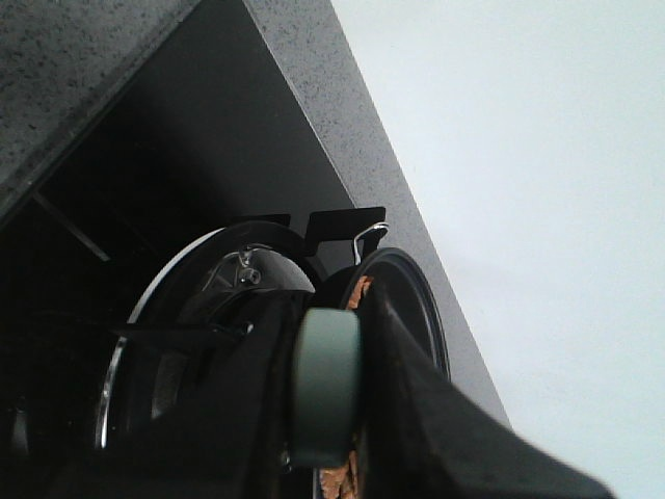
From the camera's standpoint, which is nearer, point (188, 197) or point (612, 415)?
point (188, 197)

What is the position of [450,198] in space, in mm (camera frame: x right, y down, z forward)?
(115, -28, 500)

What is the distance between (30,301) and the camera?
18.0 cm

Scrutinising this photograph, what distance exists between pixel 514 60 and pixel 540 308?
1.066ft

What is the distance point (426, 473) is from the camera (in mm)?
62

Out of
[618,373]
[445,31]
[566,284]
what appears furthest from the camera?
[618,373]

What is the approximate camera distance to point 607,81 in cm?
36.0

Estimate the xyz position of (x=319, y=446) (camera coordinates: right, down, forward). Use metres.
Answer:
(-0.003, 0.042, 0.098)

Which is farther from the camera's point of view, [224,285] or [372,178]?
[372,178]

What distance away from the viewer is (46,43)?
19.2 centimetres

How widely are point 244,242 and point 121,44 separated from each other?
4.18 inches

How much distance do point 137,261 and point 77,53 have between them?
8.7cm

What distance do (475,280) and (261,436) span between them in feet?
1.809

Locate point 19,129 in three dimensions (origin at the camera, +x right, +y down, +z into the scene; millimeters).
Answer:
(-111, -34, 182)

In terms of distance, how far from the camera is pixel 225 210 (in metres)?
0.271

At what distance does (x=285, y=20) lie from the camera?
0.332 meters

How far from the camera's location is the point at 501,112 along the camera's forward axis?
1.338 feet

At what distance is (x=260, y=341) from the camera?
9.8 centimetres

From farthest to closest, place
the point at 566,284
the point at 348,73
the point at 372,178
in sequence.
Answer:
the point at 566,284
the point at 372,178
the point at 348,73

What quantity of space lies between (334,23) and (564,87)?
17.6 centimetres

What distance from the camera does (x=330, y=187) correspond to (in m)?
0.366

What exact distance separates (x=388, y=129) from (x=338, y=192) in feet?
0.374

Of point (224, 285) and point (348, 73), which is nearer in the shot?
point (224, 285)
